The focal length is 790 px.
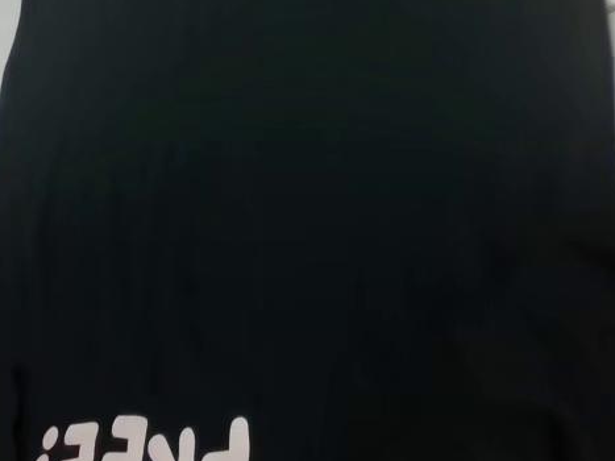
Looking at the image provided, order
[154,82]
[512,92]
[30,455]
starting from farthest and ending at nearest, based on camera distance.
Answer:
[154,82]
[30,455]
[512,92]

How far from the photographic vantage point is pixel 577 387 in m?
0.297

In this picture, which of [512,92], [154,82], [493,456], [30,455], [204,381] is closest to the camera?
[493,456]

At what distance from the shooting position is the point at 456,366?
33.0 cm

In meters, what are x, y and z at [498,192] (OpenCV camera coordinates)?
(0.082, -0.016, 0.350)

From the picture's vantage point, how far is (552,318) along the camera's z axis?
12.32 inches

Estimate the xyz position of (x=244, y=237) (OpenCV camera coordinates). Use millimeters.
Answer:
(-35, 4, 438)

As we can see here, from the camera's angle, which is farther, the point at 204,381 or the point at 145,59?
the point at 145,59

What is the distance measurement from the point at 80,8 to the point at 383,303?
44.7cm

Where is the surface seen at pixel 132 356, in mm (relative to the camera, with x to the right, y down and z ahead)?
(-101, 73, 459)

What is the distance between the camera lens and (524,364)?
0.313 meters

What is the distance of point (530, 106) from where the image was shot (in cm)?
35.7

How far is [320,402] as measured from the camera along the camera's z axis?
36.6 centimetres

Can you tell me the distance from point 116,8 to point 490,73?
36.8cm

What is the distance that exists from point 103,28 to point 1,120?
12.9cm

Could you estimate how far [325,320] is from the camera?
382 millimetres

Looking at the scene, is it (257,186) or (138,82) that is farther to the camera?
(138,82)

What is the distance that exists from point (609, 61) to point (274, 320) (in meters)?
0.194

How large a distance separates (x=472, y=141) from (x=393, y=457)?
0.144 m

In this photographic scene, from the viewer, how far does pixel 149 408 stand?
0.434 metres

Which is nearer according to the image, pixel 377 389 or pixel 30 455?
pixel 377 389

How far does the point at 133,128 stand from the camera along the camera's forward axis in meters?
0.550

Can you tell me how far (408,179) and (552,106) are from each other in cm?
7.2
